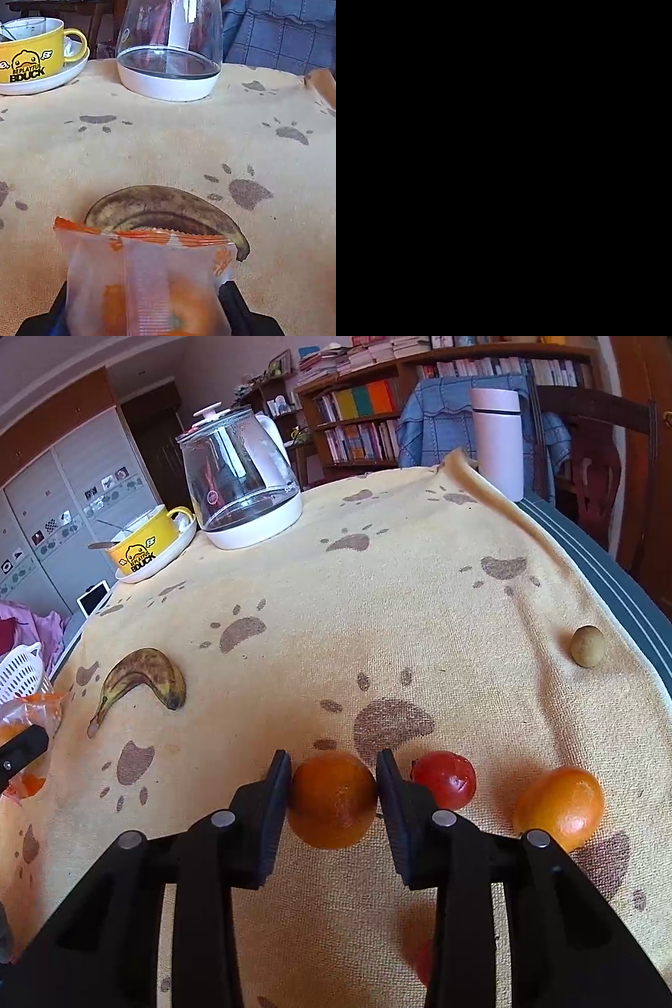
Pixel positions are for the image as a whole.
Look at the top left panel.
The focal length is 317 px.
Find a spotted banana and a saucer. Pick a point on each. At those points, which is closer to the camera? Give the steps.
Spotted banana: pixel (166, 209), depth ≈ 22.3 cm
Saucer: pixel (35, 84), depth ≈ 37.6 cm
Compare the depths: 22.3 < 37.6
Closer to the camera: spotted banana
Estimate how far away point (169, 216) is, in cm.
22.3
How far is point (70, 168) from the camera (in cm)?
27.8
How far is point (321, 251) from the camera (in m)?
0.233
